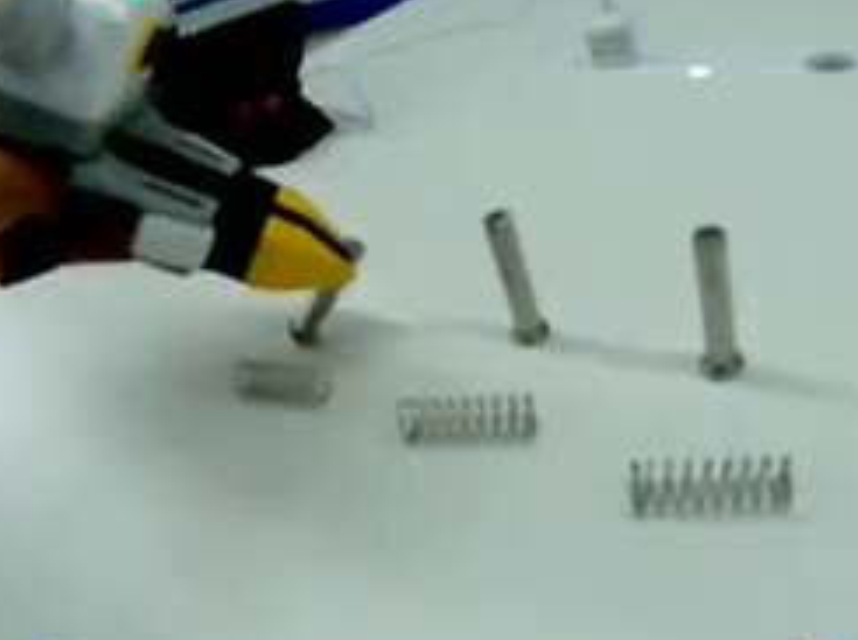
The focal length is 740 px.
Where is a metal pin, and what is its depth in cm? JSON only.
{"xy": [530, 323], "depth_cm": 29.8}
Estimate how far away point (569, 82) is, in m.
0.546
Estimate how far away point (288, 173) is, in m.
0.571
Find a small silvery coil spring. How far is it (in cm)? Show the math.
Position in the image: (429, 417)
Opposite edges: (397, 417), (537, 417)
Size in pixels = 537 - 397 = 140 px
Actual size ≈ 5.4 cm
Depth = focal length · actual size / size in pixels = 740 · 5.4 / 140 = 28.5 cm
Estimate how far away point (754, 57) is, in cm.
48.7
